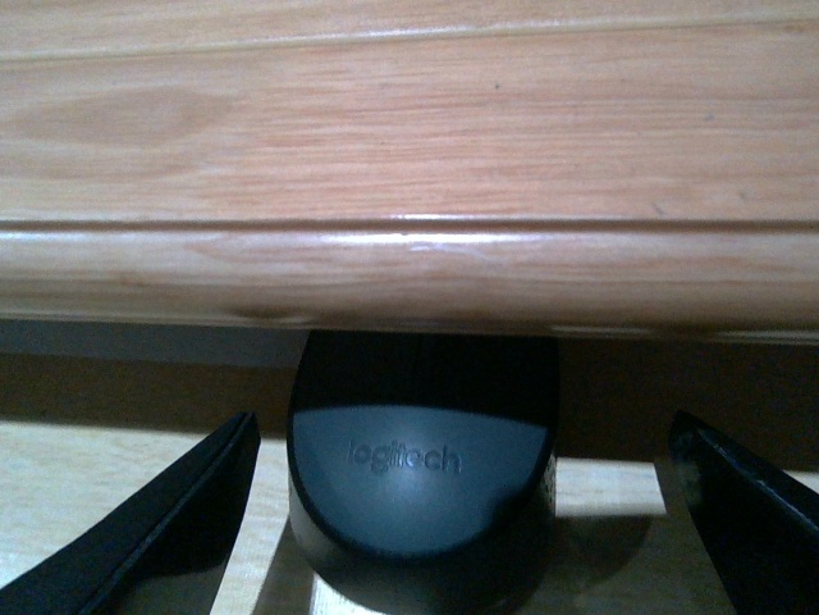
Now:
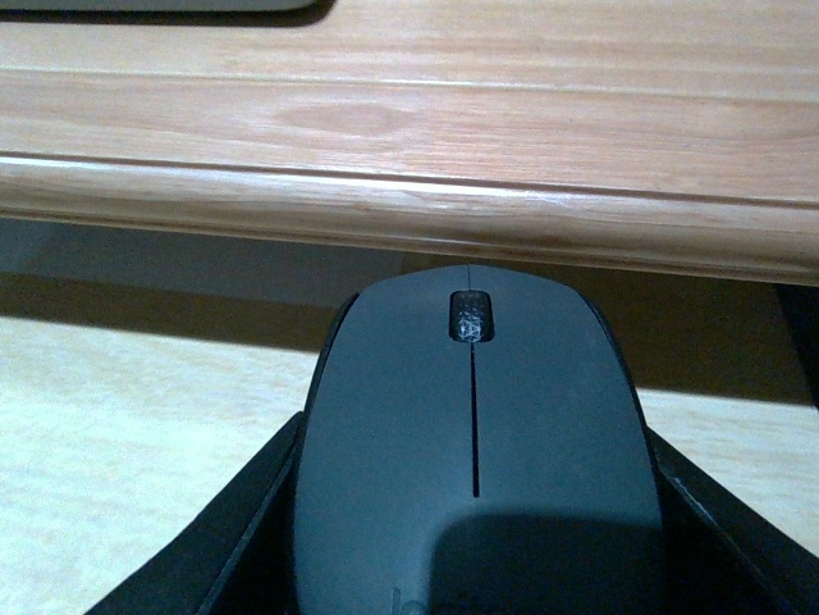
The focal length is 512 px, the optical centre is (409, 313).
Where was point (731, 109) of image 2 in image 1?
[778, 40]
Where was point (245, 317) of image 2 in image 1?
[103, 391]
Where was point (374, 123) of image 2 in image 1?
[164, 122]
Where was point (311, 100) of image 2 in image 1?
[75, 89]
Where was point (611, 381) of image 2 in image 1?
moved
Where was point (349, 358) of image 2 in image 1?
moved
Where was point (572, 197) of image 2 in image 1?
[495, 242]
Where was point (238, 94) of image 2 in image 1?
out of view
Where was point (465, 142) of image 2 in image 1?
[308, 144]
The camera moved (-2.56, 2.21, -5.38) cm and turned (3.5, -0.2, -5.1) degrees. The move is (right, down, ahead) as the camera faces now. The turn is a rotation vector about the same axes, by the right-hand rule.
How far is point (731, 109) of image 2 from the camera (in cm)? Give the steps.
Same point in image 1: (778, 40)
Lens distortion: small
With the camera's turn undone = (778, 40) rotated by (-3.5, 0.2, 5.1) degrees = (791, 111)
Parallax in x = 791 − 731 = 60 px
Pixels from centre = 791 − 409 = 382 px
Depth = (focal length × move right − pixels from centre × move ahead) ÷ parallax = (512 × (-2.56) − 382 × (-5.38)) ÷ 60 = (-1310.72 − (-2055.16)) ÷ 60 = 744.44 ÷ 60 = 12.4 cm
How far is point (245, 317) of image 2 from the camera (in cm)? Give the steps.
Same point in image 1: (103, 391)
Lens distortion: small
With the camera's turn undone = (103, 391) rotated by (-3.5, 0.2, 5.1) degrees = (95, 395)
Parallax in x = 95 − 245 = -150 px
Pixels from centre = 95 − 409 = -314 px
Depth = (focal length × move right − pixels from centre × move ahead) ÷ parallax = (512 × (-2.56) − (-314) × (-5.38)) ÷ (-150) = (-1310.72 − 1689.32) ÷ (-150) = -3000.04 ÷ (-150) = 20.0 cm
